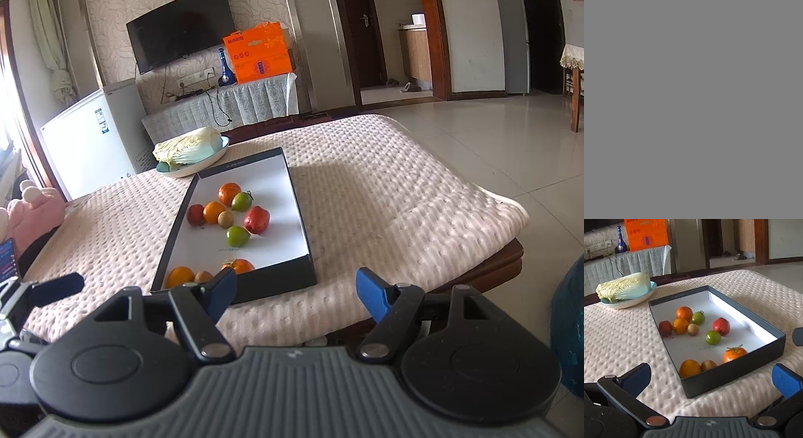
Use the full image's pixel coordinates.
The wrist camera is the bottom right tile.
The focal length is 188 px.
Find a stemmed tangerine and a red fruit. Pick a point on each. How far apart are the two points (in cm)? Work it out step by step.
Stemmed tangerine: at (734, 354), depth ≈ 26.9 cm
Red fruit: at (721, 326), depth ≈ 35.0 cm
Difference across the image ≈ 4.1 cm
Depth difference = 35.0 - 26.9 = 8.1 cm
Straight-line distance = √(difference across the image² + depth difference²) = √(4.1² + 8.1²) = 9.1 cm
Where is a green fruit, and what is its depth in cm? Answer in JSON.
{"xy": [713, 338], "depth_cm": 33.6}
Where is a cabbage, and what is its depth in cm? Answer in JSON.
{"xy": [625, 288], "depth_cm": 54.8}
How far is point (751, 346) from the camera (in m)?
0.331
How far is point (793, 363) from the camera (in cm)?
26.0
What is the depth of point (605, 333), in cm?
41.9
